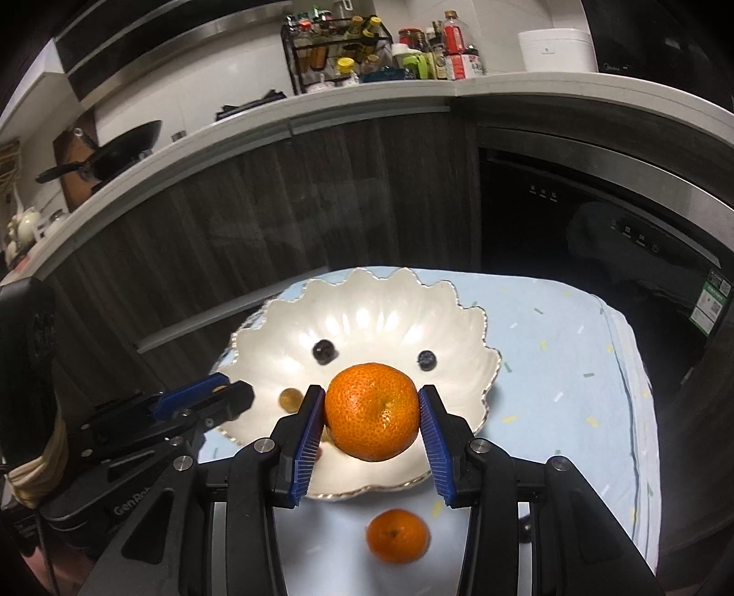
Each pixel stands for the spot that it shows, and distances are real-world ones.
The distance from the spot at <325, 291> to the spot at <411, 398> is 27.9 centimeters.
The distance from the spot at <212, 439> to the spot at <491, 445> is 32.0 centimeters.
The distance from the spot at <270, 498> to the spot at <363, 403> is 5.2 centimeters.
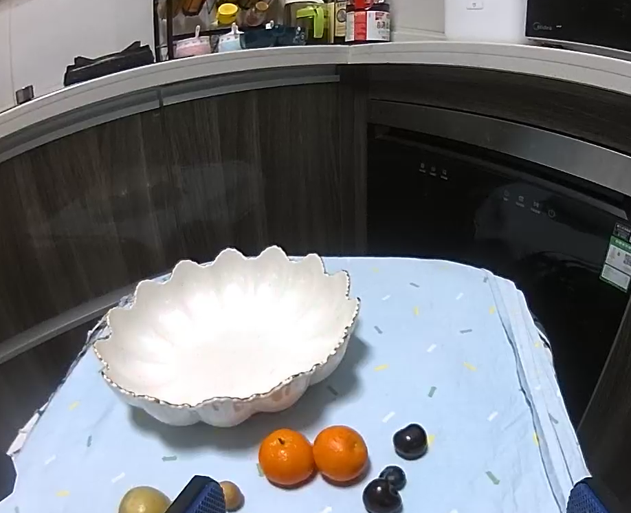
The distance from the spot at <475, 60> to the spot at <58, 406> is 68.5 centimeters.
The distance from the spot at <211, 49> to the spot at <538, 242> is 84.0 centimeters.
The distance from the spot at <240, 216> to the spot at <476, 245> is 45.0 centimeters.
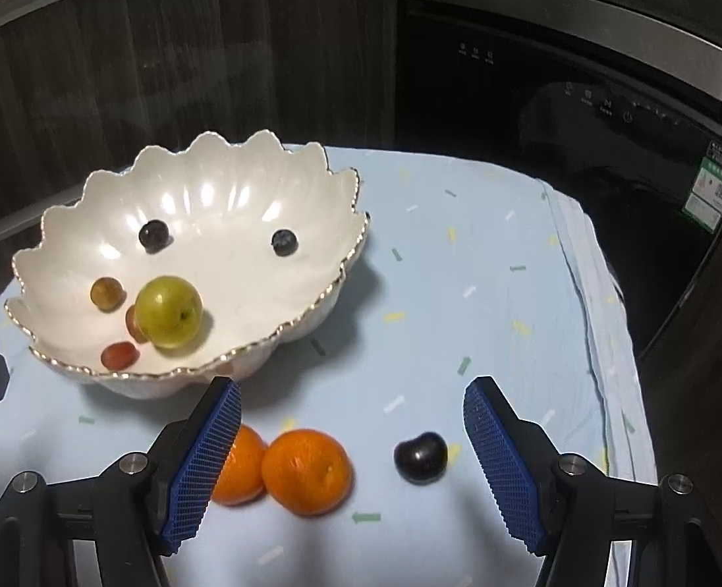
The distance from the spot at <599, 407> to the spot at <574, 171> is 32.0 centimeters.
The distance from the spot at <186, 34> to the spot at <593, 473> is 66.4 centimeters.
The distance from the spot at <607, 239> to the spot at <249, 253> is 40.6 centimeters.
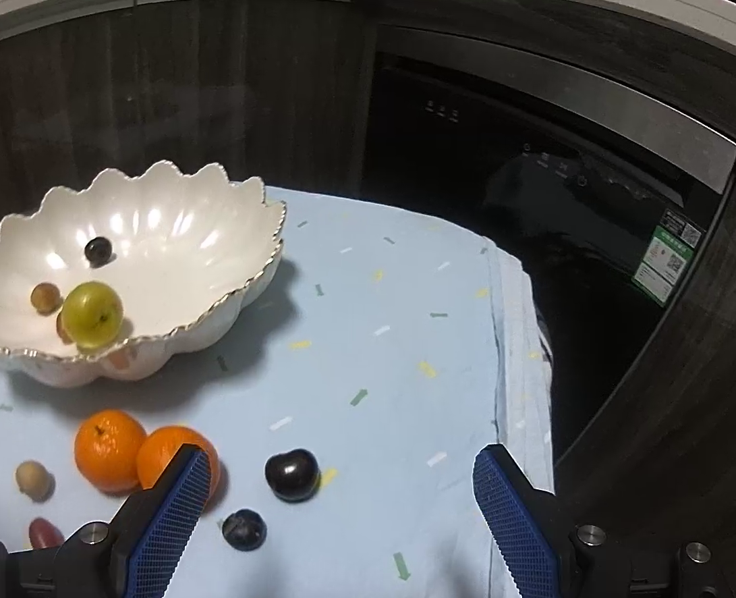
The distance from the spot at <538, 50> to the spot at <311, 429> is 44.2 centimeters.
The distance from the spot at <38, 454> to the spot at <386, 545> is 21.8 centimeters.
The distance from the spot at <481, 551> to the spot at <678, 426> is 28.0 centimeters.
